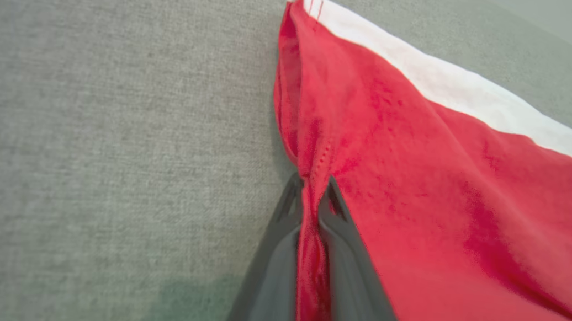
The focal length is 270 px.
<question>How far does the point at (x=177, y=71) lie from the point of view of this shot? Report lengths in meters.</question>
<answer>0.119</answer>
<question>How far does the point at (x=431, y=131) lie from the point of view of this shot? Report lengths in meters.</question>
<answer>0.138</answer>
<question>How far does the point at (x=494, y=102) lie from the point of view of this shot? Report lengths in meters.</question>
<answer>0.184</answer>
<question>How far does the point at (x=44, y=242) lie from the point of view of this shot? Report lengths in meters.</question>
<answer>0.084</answer>
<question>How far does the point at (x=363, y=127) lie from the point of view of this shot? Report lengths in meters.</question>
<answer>0.131</answer>
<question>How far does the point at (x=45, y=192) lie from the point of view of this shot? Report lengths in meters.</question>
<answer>0.088</answer>
